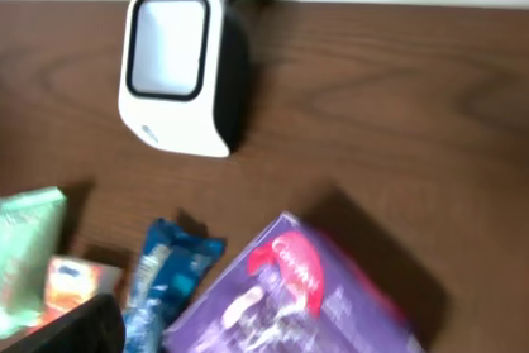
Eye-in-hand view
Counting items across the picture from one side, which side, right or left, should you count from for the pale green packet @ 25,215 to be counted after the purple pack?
Right
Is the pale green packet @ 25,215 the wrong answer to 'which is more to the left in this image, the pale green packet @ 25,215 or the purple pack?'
No
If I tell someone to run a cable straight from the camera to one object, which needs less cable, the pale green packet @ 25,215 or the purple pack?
The purple pack
